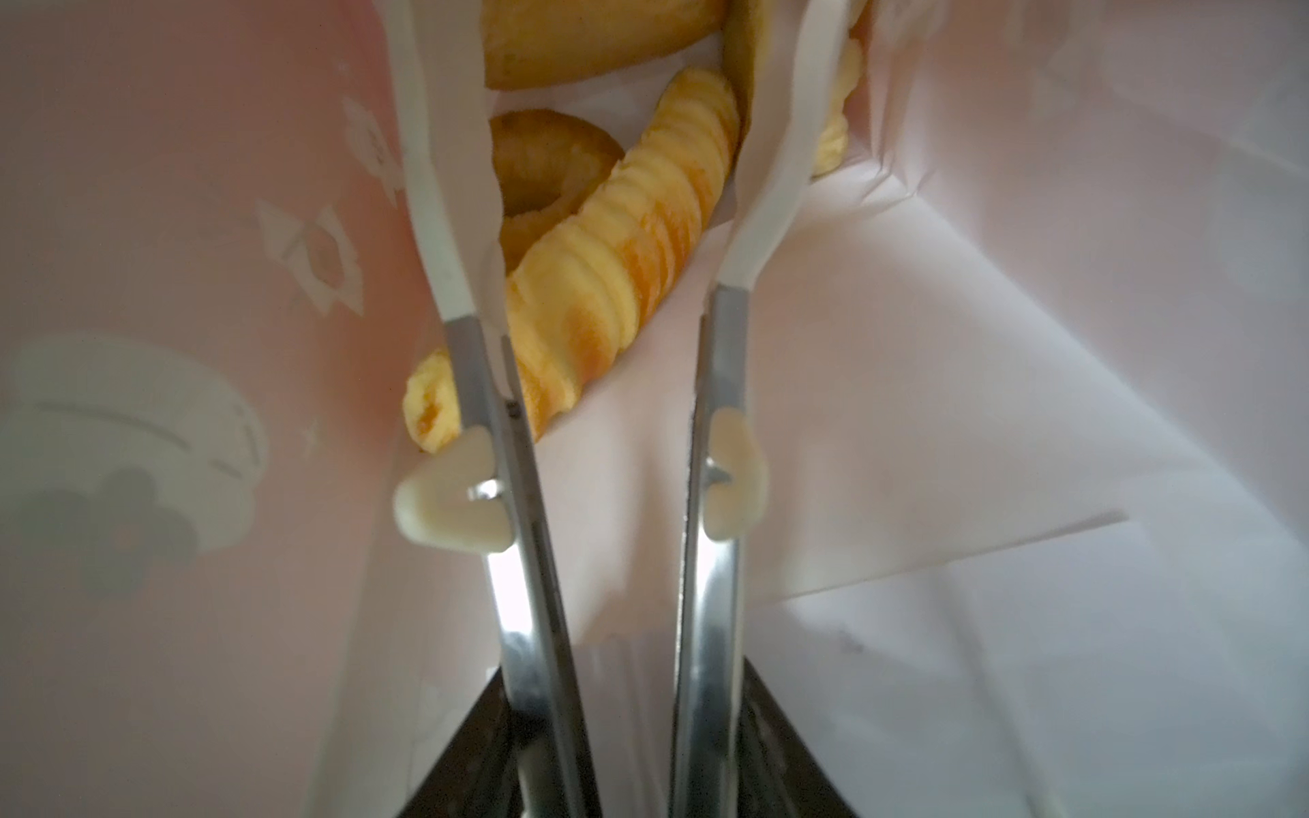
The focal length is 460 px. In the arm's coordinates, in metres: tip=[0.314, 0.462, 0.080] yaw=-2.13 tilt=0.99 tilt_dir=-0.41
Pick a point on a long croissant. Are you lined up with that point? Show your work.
Long croissant: pixel (593, 279)
Where the gripper would land if lowered vertically: (649, 678)
Gap right in the image ~ -0.016 m
Gap up in the image ~ 0.127 m
Image right, in the arm's axes = (cos(yaw), sin(yaw)) = (cos(-2.13), sin(-2.13)) = (-0.531, -0.848)
Image up, in the arm's axes = (-sin(yaw), cos(yaw)) = (0.848, -0.531)
Move = gap right * image right + gap up * image up = -0.016 * (-0.531, -0.848) + 0.127 * (0.848, -0.531) = (0.116, -0.054) m
Goal = tip + move = (0.314, 0.462) + (0.116, -0.054) = (0.430, 0.408) m
Distance to move = sqrt(0.116**2 + (-0.054)**2) = 0.128 m
Lined up (within 0.02 m)? 0.128 >= 0.02, so no
